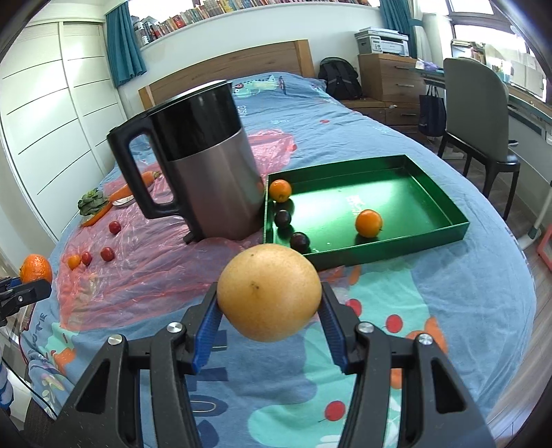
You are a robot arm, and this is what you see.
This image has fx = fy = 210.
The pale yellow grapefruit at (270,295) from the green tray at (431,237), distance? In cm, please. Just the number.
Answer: 25
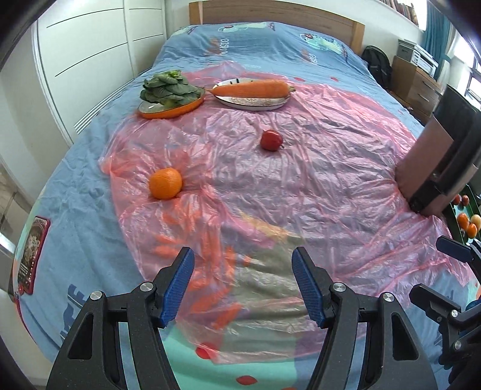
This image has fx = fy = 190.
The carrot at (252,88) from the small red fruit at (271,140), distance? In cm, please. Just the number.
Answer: 19
